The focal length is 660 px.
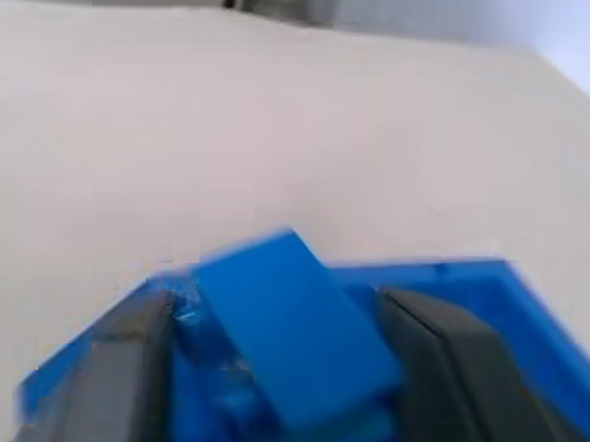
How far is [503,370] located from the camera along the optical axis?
7.2cm

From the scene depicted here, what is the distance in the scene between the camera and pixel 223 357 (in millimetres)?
94

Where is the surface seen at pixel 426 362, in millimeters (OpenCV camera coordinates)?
(15, 17, 78)

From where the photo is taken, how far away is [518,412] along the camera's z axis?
2.64 inches

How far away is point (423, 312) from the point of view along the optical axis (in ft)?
0.28

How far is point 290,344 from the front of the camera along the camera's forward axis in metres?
0.09

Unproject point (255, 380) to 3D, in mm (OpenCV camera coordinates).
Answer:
(-5, 21, 85)

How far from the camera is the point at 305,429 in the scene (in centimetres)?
8.0

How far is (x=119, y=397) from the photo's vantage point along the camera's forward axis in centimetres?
6.6

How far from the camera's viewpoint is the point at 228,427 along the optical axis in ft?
0.30

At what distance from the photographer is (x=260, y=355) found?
87mm

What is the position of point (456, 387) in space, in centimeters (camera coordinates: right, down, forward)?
(1.7, 1.8, 7.1)
